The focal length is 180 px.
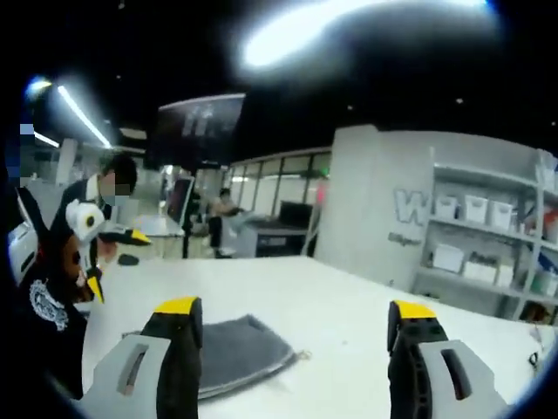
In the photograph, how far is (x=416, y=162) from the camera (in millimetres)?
2135

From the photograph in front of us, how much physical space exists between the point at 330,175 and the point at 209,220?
2.26 meters

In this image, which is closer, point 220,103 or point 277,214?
point 220,103

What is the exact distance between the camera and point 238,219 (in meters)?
2.61

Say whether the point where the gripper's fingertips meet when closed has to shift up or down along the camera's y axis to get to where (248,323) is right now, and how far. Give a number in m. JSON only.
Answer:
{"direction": "down", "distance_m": 0.206}

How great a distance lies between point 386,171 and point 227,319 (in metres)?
2.74

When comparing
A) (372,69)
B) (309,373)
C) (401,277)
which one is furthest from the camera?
(401,277)

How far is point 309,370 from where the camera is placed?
0.936ft

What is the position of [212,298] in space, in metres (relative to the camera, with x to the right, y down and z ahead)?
(-0.245, 0.253, 0.500)

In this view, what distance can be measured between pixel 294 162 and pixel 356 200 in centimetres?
232.3

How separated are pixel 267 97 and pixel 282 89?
38.0 cm

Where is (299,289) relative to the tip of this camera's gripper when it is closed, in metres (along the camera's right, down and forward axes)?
(0.023, 0.236, 0.586)

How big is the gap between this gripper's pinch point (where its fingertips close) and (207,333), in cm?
32.8

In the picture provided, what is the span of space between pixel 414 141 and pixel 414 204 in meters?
0.96

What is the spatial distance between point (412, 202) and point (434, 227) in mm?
477

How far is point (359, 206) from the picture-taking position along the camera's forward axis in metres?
2.65

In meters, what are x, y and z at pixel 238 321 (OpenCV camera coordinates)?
(-0.130, 0.258, 0.394)

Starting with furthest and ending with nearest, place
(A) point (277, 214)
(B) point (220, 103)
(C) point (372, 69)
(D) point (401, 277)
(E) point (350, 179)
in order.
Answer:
1. (A) point (277, 214)
2. (E) point (350, 179)
3. (D) point (401, 277)
4. (C) point (372, 69)
5. (B) point (220, 103)

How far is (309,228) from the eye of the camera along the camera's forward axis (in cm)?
300.4

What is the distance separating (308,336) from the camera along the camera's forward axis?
41.0cm

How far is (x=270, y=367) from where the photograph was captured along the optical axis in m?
0.26

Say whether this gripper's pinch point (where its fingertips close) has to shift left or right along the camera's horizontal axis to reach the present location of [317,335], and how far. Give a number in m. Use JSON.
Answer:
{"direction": "right", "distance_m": 0.060}

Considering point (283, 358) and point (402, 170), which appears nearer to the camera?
point (283, 358)

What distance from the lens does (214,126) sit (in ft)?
2.22

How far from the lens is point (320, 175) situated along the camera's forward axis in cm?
395.4

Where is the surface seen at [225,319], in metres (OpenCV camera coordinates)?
(-0.173, 0.270, 0.413)

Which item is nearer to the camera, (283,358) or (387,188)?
(283,358)
